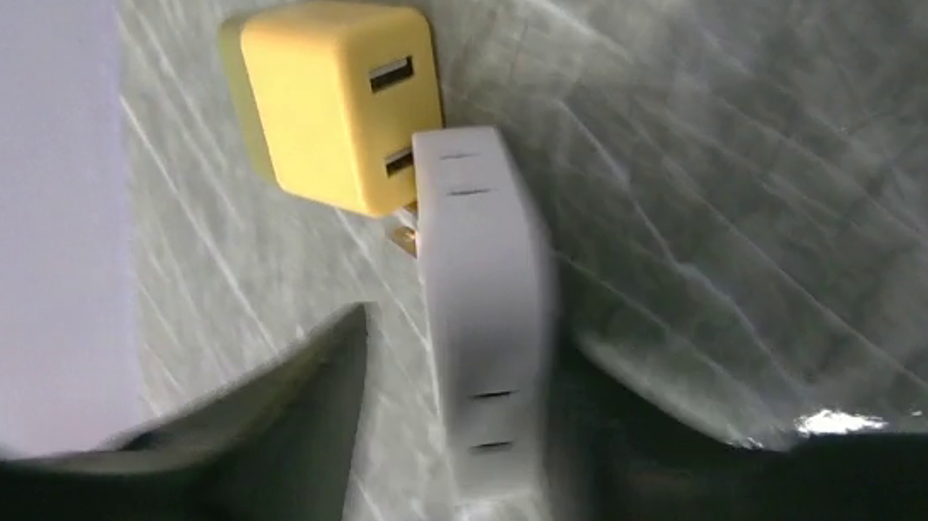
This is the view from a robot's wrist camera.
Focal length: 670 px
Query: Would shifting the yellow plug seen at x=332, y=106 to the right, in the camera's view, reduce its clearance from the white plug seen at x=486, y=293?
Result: yes
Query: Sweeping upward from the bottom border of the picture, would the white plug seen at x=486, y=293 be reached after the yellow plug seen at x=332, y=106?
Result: no
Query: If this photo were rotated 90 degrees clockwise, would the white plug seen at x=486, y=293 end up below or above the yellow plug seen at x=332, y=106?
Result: below
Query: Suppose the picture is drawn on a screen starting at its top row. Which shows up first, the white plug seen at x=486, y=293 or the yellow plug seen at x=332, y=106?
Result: the yellow plug
